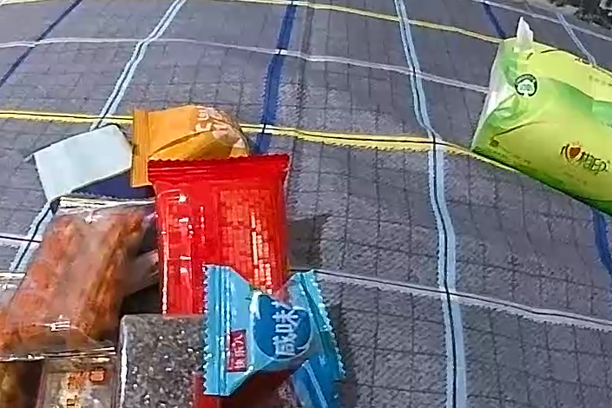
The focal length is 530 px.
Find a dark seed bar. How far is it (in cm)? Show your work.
Location: (157, 393)
Edge pixels: (117, 401), (193, 405)
Size in pixels = √((193 - 117)² + (405 - 401)²) = 76 px
Real size ≈ 2.5 cm
Depth = focal length × real size / size in pixels = 530 × 2.5 / 76 = 17.4 cm
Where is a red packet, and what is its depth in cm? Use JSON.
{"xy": [222, 224], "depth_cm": 22.0}
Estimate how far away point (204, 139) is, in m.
0.26
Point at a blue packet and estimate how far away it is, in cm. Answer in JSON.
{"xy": [270, 328], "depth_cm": 17.7}
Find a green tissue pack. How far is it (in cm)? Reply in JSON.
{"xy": [578, 137], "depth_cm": 25.5}
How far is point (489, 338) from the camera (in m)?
0.22
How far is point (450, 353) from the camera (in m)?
0.22
